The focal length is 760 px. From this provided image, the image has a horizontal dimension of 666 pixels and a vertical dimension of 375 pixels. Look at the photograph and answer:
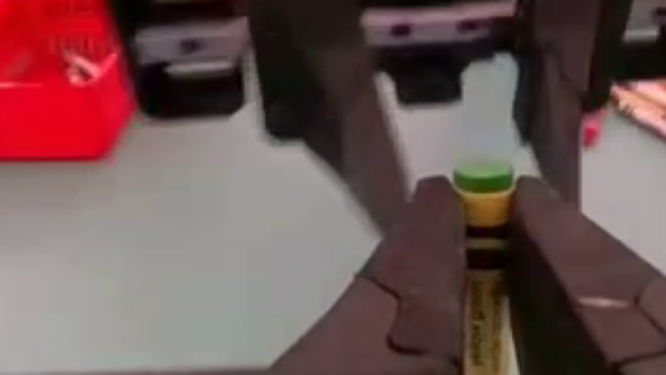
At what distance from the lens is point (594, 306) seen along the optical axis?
0.069 m

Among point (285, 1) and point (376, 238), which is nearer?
point (285, 1)

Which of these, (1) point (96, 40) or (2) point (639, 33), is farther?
(1) point (96, 40)

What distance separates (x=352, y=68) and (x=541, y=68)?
54 millimetres

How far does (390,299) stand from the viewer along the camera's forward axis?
0.237 ft

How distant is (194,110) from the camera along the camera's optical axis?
9.05 inches

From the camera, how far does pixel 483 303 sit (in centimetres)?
9.3

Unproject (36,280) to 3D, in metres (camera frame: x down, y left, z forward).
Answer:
(0.042, 0.137, 0.379)

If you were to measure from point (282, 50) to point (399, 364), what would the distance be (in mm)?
148

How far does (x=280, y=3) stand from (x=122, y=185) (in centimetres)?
27.0

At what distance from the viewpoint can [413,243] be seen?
3.32 inches

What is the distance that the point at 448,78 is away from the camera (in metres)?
0.236

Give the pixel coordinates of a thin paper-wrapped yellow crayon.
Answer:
(483, 322)

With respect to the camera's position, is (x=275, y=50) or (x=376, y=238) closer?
(x=275, y=50)

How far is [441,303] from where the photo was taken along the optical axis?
2.77 inches

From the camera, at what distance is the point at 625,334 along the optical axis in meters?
0.064

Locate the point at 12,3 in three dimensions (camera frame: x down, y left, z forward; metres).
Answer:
(-0.126, 0.216, 0.528)

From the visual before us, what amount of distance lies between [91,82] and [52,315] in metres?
0.130
